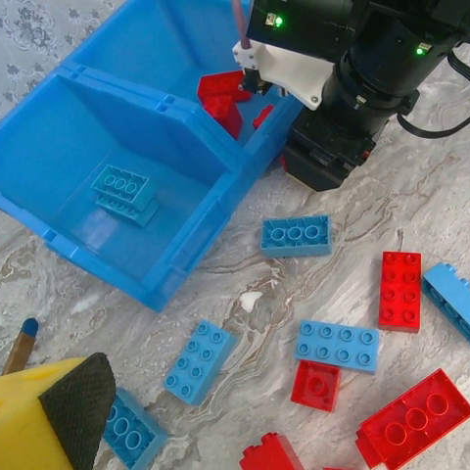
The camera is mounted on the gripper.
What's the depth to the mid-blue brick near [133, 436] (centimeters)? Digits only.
30
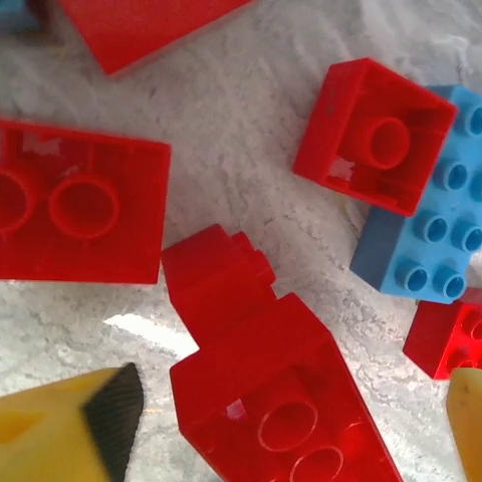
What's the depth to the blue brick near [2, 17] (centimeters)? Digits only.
7
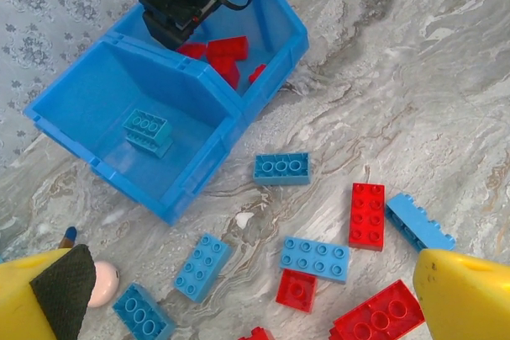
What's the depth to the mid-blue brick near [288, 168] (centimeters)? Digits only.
38
